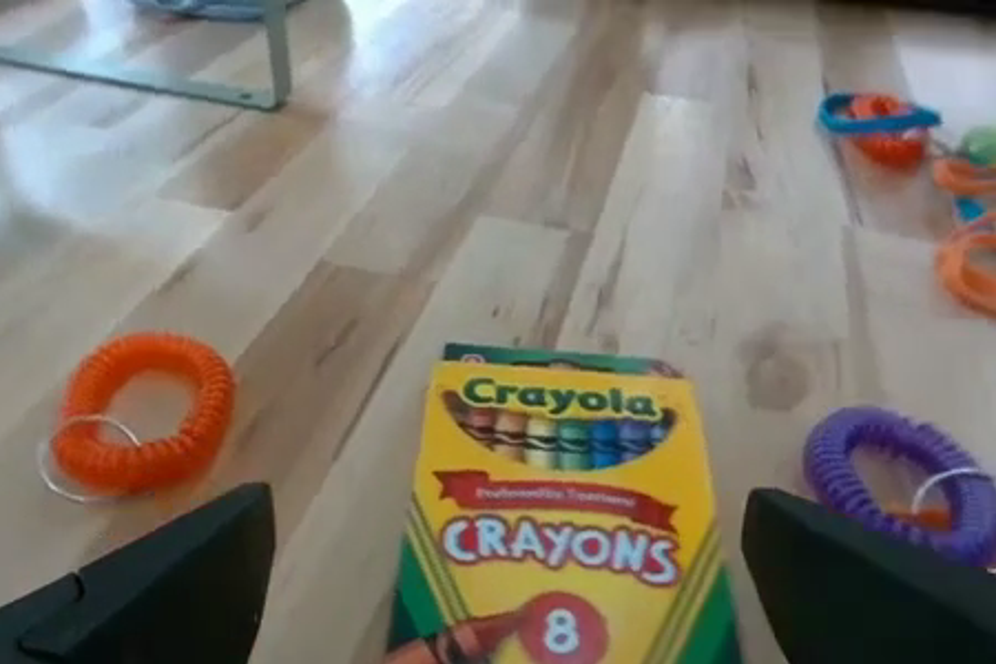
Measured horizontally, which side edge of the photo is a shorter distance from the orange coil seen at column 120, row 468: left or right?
left
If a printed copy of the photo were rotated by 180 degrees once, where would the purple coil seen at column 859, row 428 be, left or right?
left
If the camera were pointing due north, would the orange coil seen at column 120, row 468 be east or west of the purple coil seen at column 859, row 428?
west
